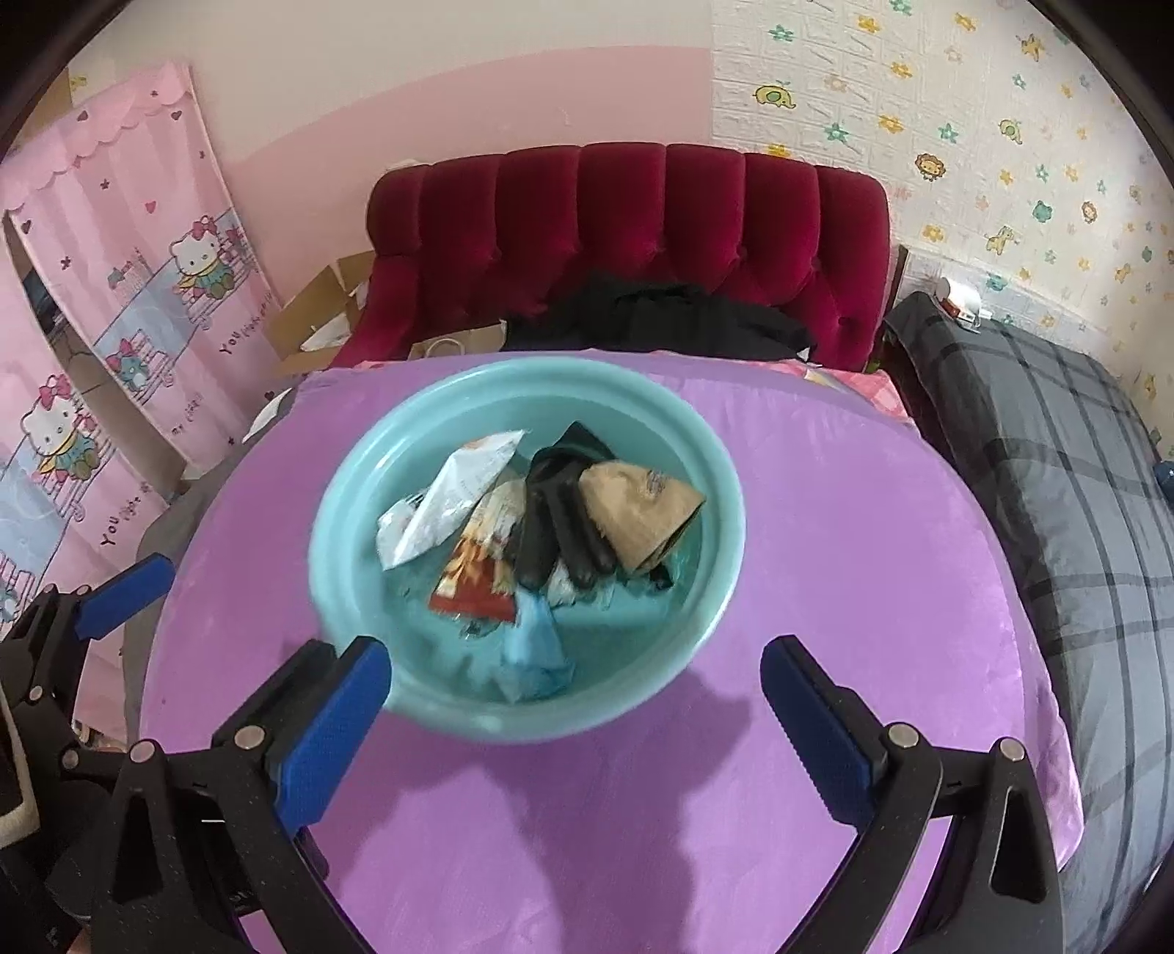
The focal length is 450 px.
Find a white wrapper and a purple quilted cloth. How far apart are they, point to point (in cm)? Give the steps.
White wrapper: pixel (417, 521), depth ~ 28.0 cm
Purple quilted cloth: pixel (679, 826), depth ~ 22.4 cm
Gap across the image ~ 25.1 cm
Depth gap = 28.0 - 22.4 = 5.6 cm
Straight-line distance = sqrt(gap across the image**2 + depth gap**2) = sqrt(25.1**2 + 5.6**2) = 25.7 cm
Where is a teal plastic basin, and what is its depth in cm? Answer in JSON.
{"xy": [629, 643], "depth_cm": 28.6}
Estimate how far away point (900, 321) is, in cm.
91.1
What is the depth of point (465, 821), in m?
0.237
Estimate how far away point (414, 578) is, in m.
0.318
